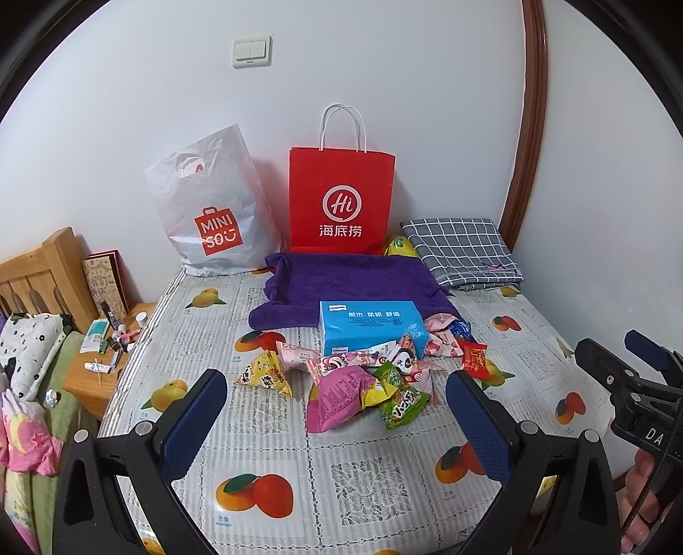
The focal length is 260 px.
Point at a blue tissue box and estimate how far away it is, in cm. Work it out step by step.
Location: (371, 326)
Opposite edges: (322, 329), (426, 329)
Span in the image = 426 - 322 = 104 px
True span: about 15.0 cm
Depth = focal length * true span / span in the image = 260 * 15.0 / 104 = 37.5 cm
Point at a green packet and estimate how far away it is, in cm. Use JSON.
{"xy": [401, 405], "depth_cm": 28.3}
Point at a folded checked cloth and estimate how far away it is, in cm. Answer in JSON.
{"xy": [461, 252], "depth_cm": 64.8}
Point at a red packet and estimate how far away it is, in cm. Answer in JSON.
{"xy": [474, 360], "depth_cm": 36.7}
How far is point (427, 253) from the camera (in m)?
0.604
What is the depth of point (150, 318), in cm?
42.1
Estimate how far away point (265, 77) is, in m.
0.425
